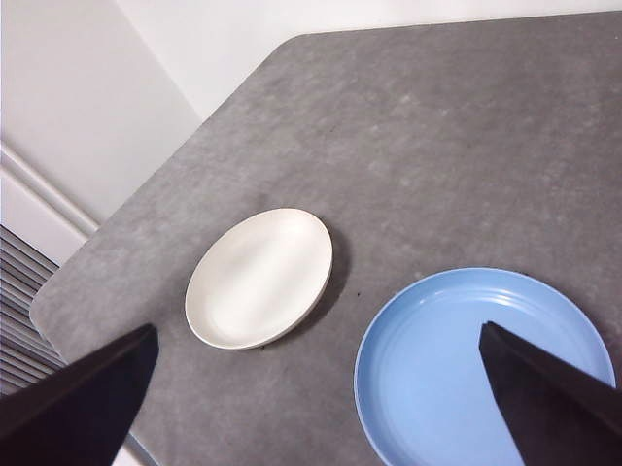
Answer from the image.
Measured from the fingertips, the white plate at pixel x=259, y=279 is 43.1 cm away.
The lateral shift required before the jaws line up with the blue plate at pixel x=429, y=412 is 9.1 cm to the right.
Ignoring sideways offset, the blue plate at pixel x=429, y=412 is ahead of the fingertips along the approach axis by 18.2 cm.
